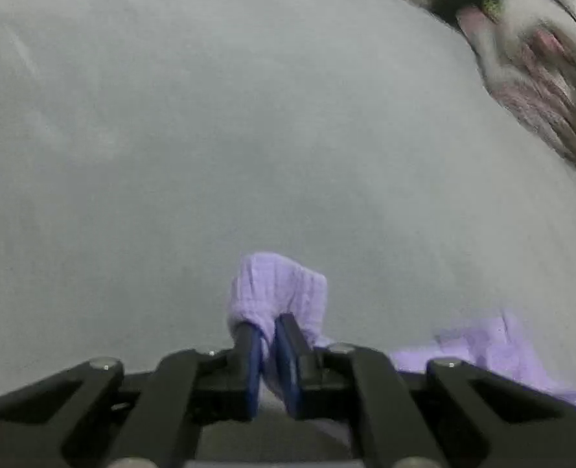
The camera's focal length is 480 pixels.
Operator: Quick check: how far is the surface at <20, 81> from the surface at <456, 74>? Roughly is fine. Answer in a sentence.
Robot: The segment joining the surface at <20, 81> and the surface at <456, 74> has a length of 95 centimetres.
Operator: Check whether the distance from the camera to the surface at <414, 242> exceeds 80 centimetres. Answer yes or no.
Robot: no
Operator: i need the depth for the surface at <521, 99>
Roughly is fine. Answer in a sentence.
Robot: The surface at <521, 99> appears at a camera distance of 104 centimetres.
